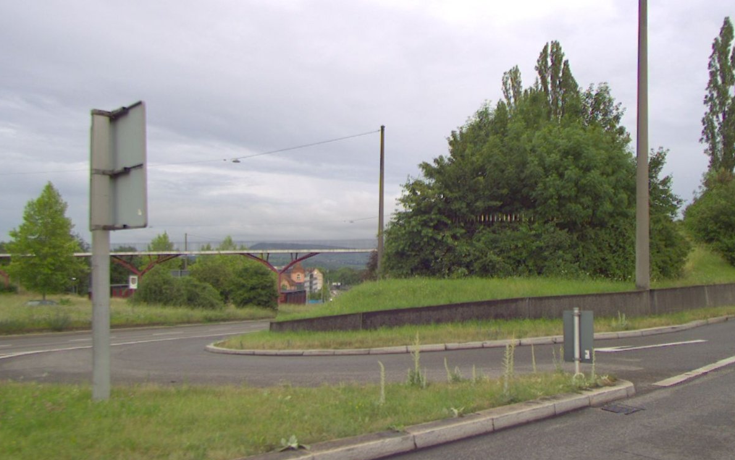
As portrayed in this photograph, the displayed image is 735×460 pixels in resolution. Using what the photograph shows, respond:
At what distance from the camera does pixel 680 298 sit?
23224 millimetres

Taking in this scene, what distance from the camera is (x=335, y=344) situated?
17117 mm

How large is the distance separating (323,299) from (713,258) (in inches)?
999

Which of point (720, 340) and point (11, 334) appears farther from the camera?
point (11, 334)

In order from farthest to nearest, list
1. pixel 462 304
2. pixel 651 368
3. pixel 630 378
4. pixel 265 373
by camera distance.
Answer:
pixel 462 304 → pixel 265 373 → pixel 651 368 → pixel 630 378

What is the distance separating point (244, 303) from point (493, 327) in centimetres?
4658

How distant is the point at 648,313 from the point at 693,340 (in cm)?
548

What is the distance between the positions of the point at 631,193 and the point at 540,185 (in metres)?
4.59

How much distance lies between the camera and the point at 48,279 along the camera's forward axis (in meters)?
67.2

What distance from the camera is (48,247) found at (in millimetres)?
68884

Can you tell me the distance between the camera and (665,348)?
1381 centimetres

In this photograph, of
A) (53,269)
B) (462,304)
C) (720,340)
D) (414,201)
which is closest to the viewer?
(720,340)

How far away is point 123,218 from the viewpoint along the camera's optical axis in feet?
27.1

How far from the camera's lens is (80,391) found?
8.93 m

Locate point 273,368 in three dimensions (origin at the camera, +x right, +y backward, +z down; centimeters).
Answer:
(-201, -1306, 287)

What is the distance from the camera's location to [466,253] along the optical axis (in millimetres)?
26859

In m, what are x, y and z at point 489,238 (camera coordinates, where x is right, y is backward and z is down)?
(5.25, -26.29, 0.37)

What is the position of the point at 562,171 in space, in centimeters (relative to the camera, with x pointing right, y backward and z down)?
(851, -2672, -242)

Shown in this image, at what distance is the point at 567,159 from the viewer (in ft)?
85.3

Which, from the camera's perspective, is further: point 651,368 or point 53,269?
point 53,269

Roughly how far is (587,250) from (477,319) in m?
9.58

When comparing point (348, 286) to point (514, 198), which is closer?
point (348, 286)

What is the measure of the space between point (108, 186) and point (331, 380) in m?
4.87
